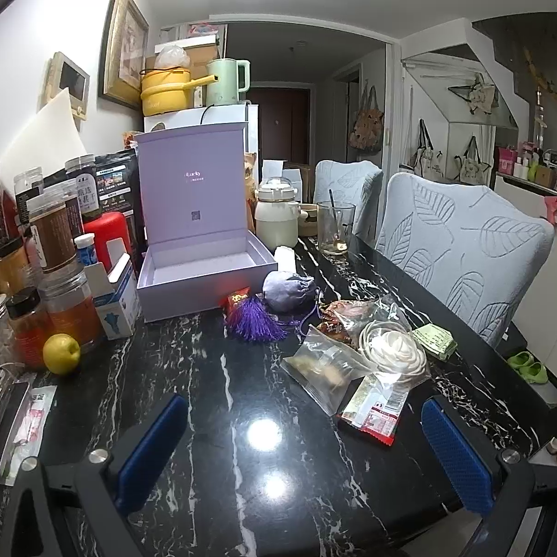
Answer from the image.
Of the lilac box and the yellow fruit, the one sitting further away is the lilac box.
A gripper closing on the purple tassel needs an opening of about 4.7 centimetres.
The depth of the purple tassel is 36.6 centimetres.
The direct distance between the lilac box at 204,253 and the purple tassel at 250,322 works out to 30.1 centimetres.
